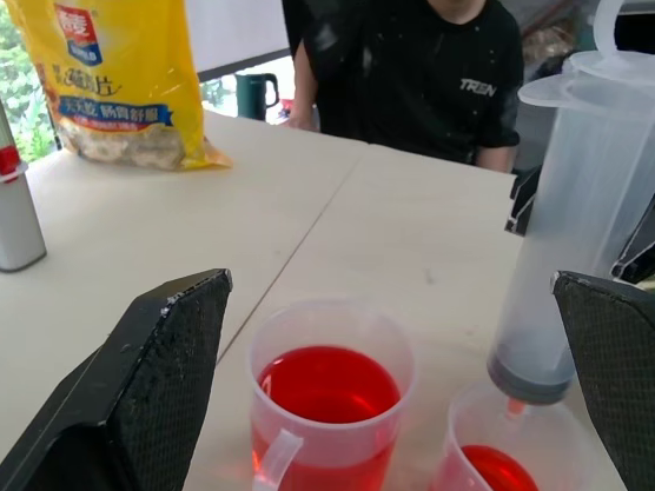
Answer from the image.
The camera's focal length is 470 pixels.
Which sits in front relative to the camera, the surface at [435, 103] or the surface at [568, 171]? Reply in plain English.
The surface at [568, 171] is the nearer one.

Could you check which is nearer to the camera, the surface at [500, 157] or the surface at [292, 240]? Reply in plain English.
The surface at [292, 240] is nearer the lens.

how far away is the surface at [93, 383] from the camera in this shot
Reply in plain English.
Roughly 0.061 m from the viewpoint.

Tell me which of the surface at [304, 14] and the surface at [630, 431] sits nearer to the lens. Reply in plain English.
It's the surface at [630, 431].

